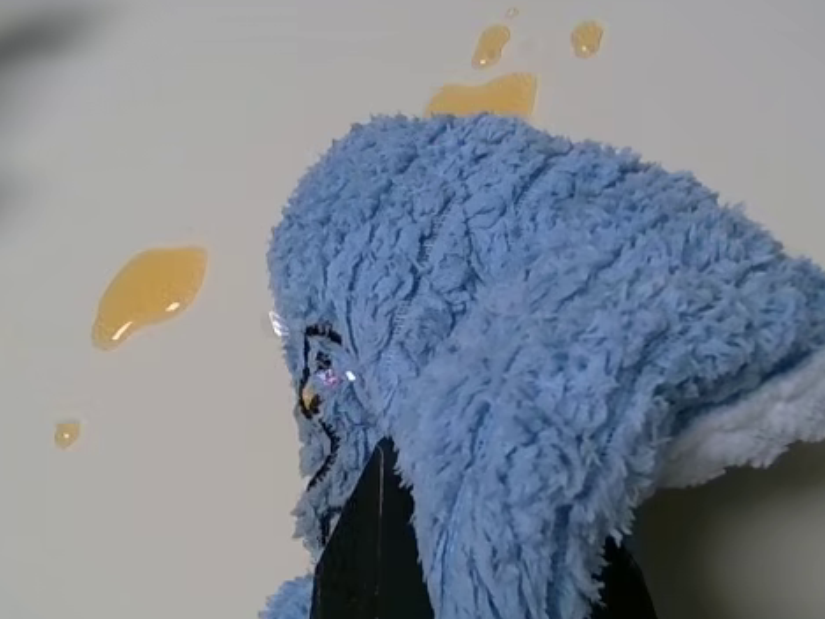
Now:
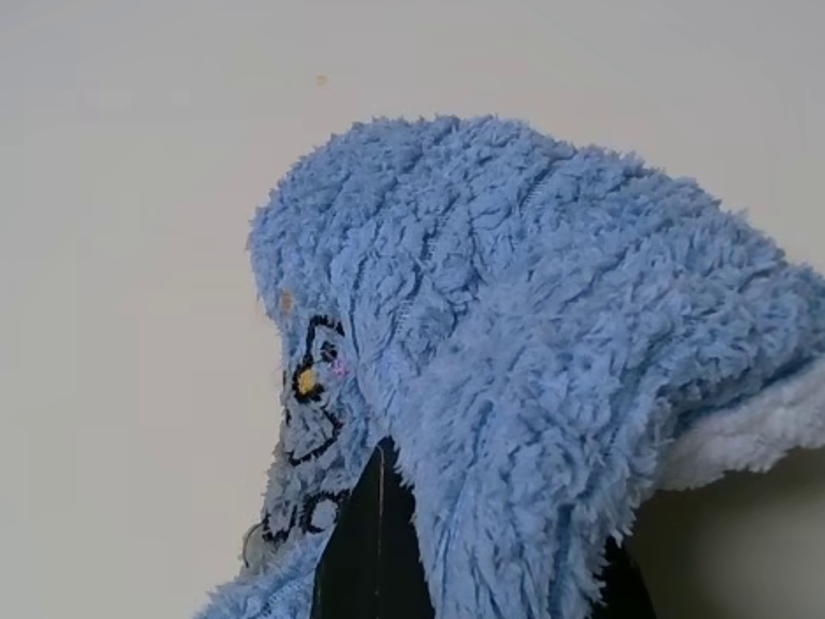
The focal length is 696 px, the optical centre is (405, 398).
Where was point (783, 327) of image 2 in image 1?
moved
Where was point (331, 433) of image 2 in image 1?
moved
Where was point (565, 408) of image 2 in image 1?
moved
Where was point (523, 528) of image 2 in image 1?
moved
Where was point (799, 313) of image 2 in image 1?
moved
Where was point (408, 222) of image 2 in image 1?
moved
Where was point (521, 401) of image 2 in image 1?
moved
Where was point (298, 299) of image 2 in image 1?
moved
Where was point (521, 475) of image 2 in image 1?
moved
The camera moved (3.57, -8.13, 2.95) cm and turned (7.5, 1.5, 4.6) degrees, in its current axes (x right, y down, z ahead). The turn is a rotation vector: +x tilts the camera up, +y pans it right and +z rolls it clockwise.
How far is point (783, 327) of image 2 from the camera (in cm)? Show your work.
Match in image 1: it moved, so can't triangulate
Estimated depth ≈ 9.0 cm
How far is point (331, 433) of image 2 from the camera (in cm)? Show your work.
Match in image 1: it moved, so can't triangulate
Estimated depth ≈ 11.7 cm
